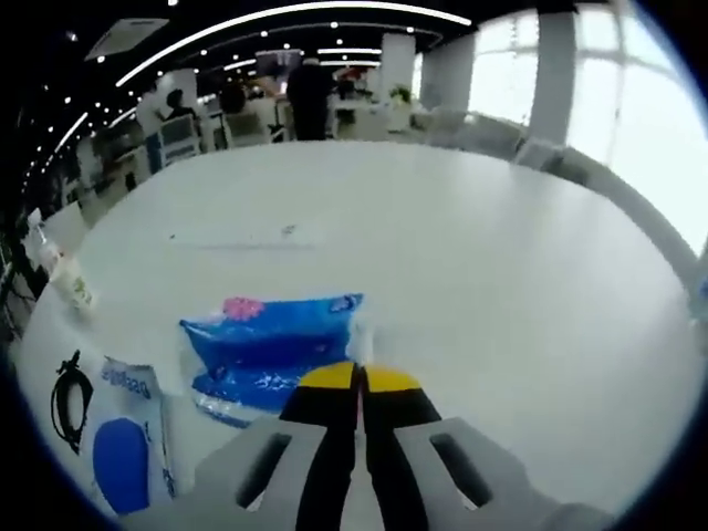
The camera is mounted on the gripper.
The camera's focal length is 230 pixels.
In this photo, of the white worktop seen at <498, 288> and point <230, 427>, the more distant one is the white worktop seen at <498, 288>.
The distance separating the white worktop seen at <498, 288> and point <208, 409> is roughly 29.5 centimeters.
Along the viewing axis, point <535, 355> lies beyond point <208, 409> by 3.8 centimeters.
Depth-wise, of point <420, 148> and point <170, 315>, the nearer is point <170, 315>.
